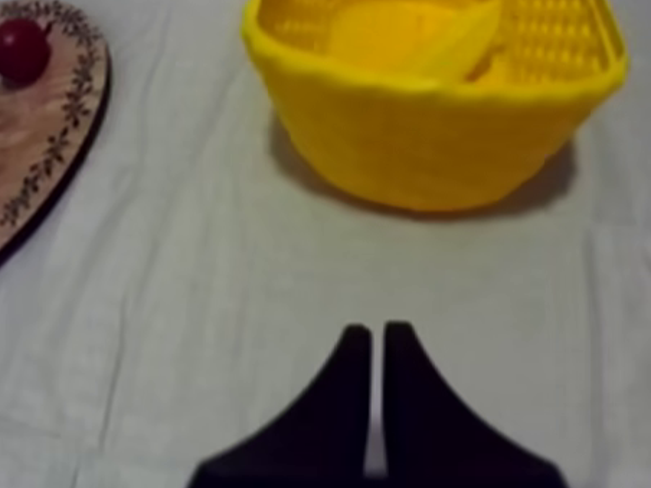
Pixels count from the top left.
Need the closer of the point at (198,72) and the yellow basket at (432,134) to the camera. That's the yellow basket at (432,134).
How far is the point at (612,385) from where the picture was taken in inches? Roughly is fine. Approximately 10 inches.
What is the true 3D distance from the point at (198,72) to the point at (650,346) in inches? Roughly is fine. Best guess: 13 inches.
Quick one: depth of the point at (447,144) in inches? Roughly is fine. 9 inches.
